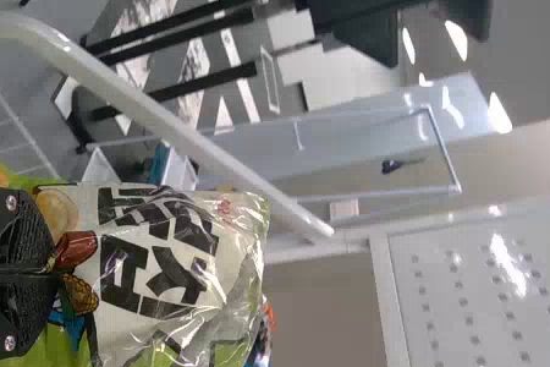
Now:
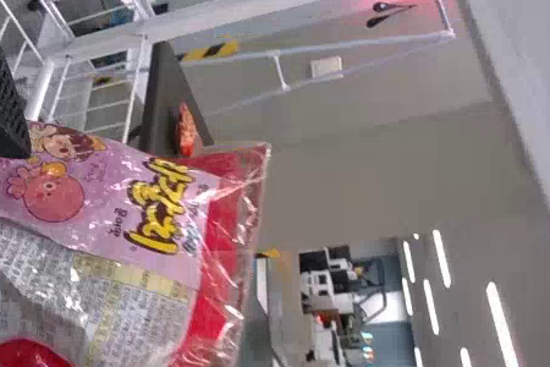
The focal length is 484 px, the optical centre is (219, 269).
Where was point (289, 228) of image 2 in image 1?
[309, 358]
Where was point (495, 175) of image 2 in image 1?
hidden
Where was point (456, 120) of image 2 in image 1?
hidden
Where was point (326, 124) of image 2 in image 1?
[342, 265]
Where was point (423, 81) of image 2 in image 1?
hidden
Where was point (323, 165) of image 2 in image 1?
[340, 302]
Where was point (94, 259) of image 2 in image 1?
out of view
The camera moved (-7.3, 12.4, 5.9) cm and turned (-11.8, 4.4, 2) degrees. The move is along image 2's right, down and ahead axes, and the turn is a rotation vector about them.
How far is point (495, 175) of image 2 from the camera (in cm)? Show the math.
Match in image 1: hidden, so can't triangulate
Depth ≈ 181.7 cm
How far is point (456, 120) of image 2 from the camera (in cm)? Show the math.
Match in image 1: hidden, so can't triangulate
Depth ≈ 161.3 cm
